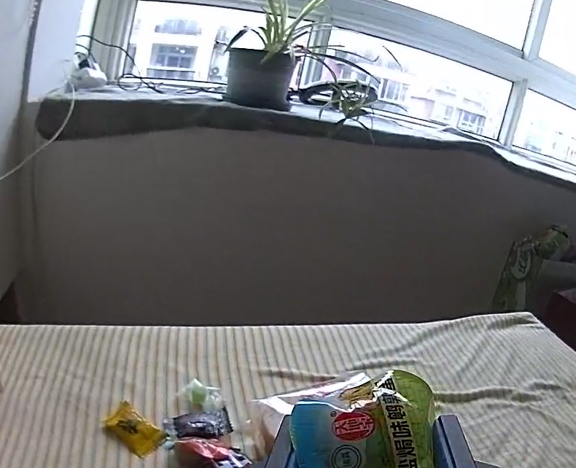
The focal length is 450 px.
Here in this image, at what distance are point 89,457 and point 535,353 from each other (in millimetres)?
488

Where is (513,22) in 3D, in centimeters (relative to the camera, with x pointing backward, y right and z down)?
(-159.6, 89.5, -95.3)

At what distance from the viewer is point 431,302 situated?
3.314 feet

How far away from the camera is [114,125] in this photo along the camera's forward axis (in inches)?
29.16

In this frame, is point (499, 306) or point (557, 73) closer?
point (499, 306)

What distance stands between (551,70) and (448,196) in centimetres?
127.3

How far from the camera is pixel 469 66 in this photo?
5.362ft

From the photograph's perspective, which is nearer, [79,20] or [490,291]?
[79,20]

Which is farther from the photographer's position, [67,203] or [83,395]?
[67,203]

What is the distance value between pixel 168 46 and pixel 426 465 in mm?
1569

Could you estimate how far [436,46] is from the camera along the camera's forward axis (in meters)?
1.56

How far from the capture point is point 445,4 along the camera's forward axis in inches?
60.34

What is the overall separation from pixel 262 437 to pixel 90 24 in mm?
1409

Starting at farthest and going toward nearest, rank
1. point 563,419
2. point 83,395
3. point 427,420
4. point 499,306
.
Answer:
1. point 499,306
2. point 563,419
3. point 83,395
4. point 427,420

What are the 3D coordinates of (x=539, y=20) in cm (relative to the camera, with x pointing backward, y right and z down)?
(-156.3, 100.7, -98.1)

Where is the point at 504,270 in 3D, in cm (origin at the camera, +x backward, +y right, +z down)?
(-102.9, 53.8, 7.9)

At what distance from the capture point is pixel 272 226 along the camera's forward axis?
0.86 meters

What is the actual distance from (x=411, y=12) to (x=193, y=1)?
77.9cm

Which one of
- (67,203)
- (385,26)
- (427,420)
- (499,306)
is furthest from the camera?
(385,26)

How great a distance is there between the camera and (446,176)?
0.90 meters

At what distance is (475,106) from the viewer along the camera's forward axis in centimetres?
171.1

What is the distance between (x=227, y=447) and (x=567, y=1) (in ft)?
7.12

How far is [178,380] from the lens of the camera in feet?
1.18
